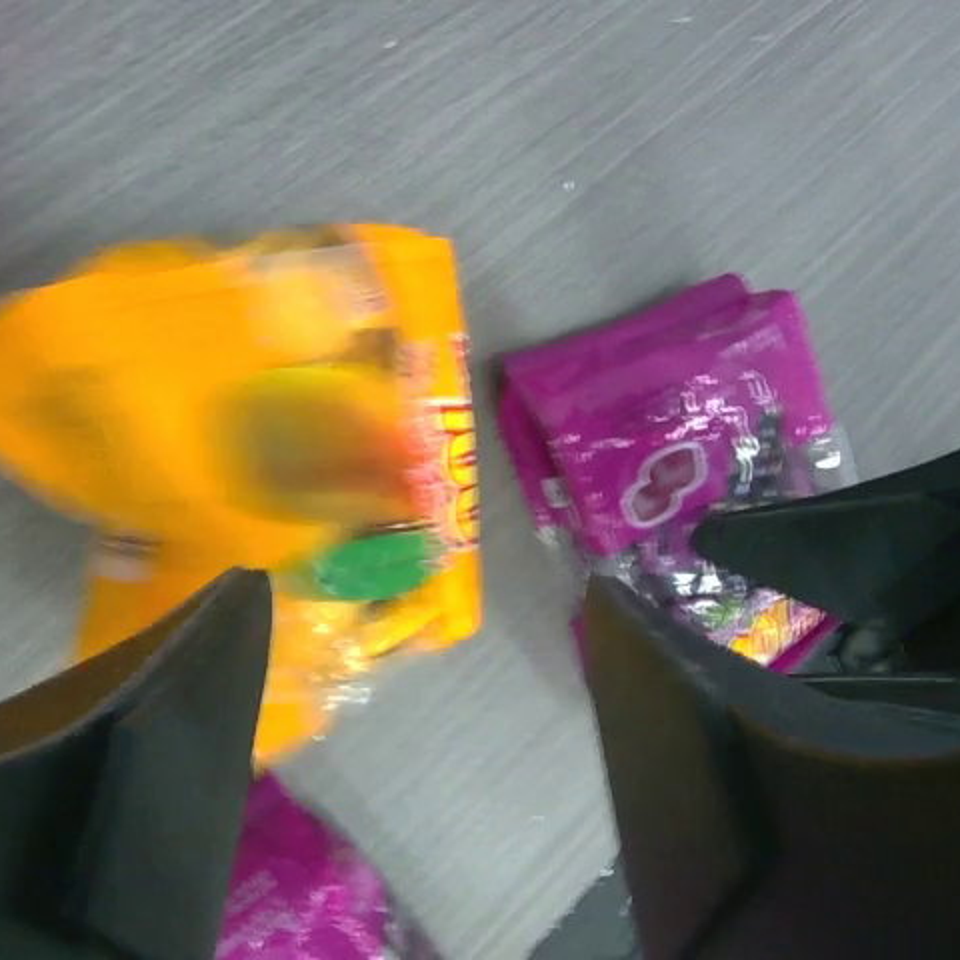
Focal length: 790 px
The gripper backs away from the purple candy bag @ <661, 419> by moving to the left.
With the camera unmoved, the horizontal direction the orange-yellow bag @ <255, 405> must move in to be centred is right.
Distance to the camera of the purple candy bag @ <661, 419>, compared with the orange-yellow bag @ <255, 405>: farther.
